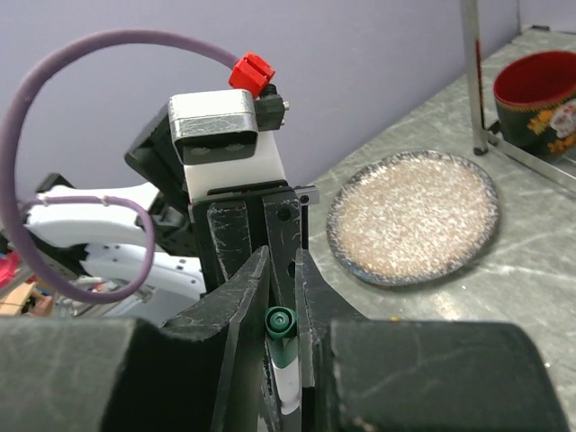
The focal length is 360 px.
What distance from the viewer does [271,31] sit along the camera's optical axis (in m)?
0.597

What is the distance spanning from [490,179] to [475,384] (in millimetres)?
583

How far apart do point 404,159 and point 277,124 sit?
1.703ft

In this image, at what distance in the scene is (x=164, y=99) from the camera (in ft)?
1.940

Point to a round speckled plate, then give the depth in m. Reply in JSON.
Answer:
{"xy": [414, 216], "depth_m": 0.577}

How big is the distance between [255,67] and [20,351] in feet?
0.577

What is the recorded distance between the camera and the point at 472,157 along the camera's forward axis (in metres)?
0.608

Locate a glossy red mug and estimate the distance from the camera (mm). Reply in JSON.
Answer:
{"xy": [540, 90], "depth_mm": 508}

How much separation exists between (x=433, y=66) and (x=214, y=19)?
468mm

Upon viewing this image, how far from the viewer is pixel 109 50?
0.527 m

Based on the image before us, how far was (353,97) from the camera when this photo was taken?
72.4 cm

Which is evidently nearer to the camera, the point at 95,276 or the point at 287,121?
the point at 95,276

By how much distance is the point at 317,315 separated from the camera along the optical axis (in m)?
0.080

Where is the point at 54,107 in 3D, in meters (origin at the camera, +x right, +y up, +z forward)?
(-0.371, 0.164, 0.539)

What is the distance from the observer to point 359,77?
0.704m

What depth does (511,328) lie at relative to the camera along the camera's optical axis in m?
0.035

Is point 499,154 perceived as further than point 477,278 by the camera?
Yes

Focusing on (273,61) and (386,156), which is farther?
(386,156)

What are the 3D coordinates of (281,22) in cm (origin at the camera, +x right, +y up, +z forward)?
(-2.3, 32.4, 59.6)
